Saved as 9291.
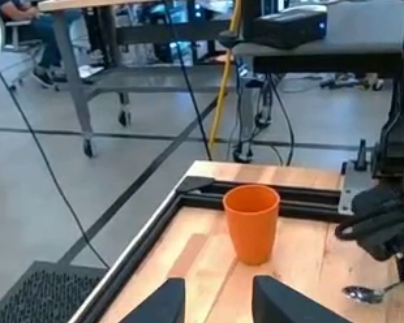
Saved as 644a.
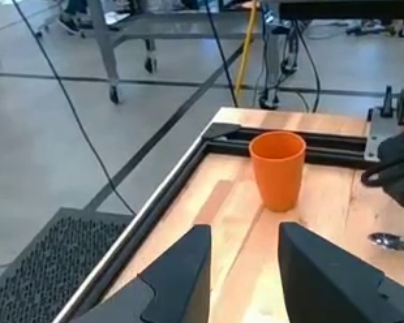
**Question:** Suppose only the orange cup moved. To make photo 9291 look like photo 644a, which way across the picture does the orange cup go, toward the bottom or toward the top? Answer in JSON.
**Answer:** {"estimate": "toward the top"}

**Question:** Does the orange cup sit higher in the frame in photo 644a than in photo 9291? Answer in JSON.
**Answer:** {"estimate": "yes"}

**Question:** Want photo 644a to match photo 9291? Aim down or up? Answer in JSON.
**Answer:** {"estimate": "up"}

